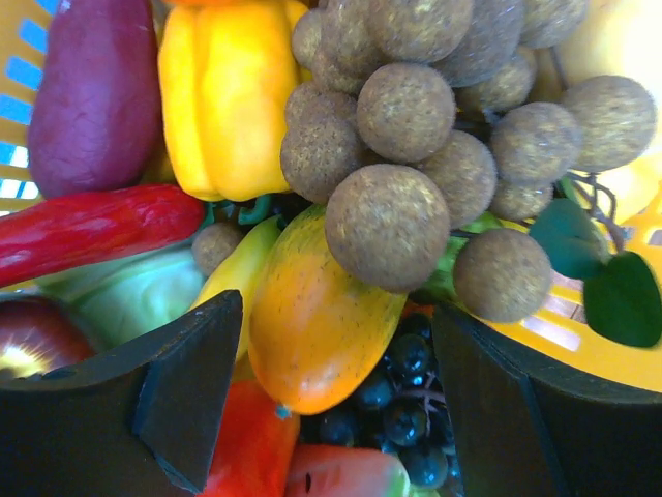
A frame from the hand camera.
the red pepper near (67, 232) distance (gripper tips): 10 centimeters
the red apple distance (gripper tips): 10 centimeters
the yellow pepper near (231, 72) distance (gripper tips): 9 centimeters
